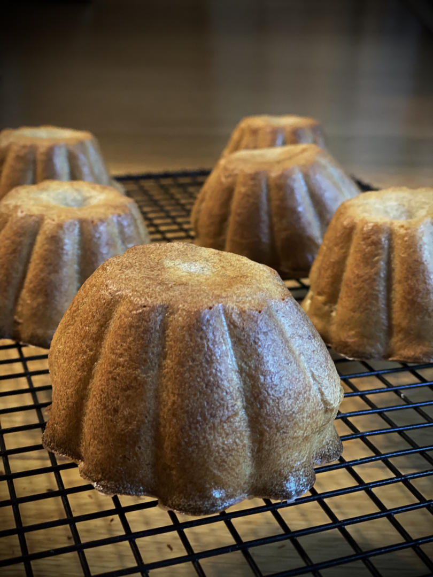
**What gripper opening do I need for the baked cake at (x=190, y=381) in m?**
0.081

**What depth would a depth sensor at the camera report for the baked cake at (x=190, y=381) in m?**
0.284

